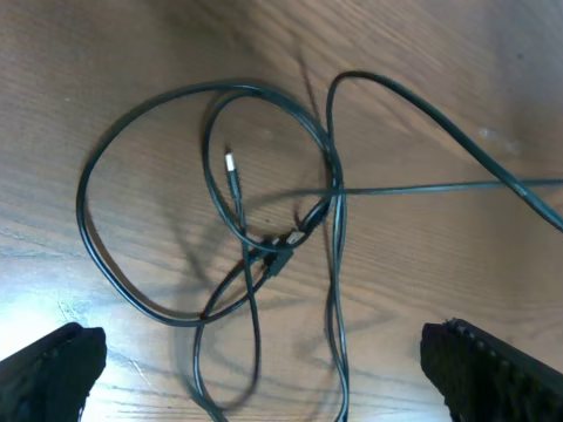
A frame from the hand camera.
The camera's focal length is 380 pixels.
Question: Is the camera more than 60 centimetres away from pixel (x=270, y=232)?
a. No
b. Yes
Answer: a.

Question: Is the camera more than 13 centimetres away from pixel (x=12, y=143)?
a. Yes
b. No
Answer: a.

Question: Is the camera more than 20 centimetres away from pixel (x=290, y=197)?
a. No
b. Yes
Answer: b.

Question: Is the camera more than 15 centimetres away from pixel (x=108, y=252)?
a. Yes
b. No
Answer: a.

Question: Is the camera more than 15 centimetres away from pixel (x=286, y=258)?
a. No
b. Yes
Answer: b.

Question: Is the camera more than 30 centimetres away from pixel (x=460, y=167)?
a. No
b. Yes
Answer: b.

